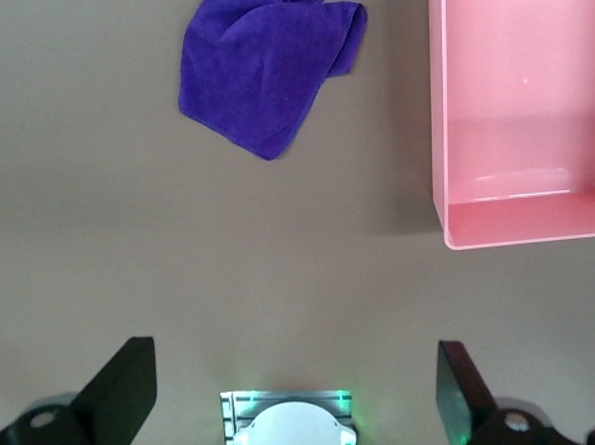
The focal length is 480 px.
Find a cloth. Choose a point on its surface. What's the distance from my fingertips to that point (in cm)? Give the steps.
Where the fingertips would meet: at (301, 349), depth ~ 16.4 cm
Cloth: at (264, 39), depth ~ 52.1 cm
Forward = object depth - fingertip depth = 52.1 - 16.4 = 35.7 cm
Right of the fingertips ~ -6.3 cm
Down from the fingertips ~ -20.7 cm
Straight-line distance = sqrt(forward**2 + right**2 + down**2) = sqrt(35.7**2 + (-6.3)**2 + (-20.7)**2) = 41.7 cm
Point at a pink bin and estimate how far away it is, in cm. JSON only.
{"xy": [560, 22], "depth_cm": 54.8}
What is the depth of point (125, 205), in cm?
61.4
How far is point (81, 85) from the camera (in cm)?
56.1
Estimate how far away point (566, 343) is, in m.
0.705
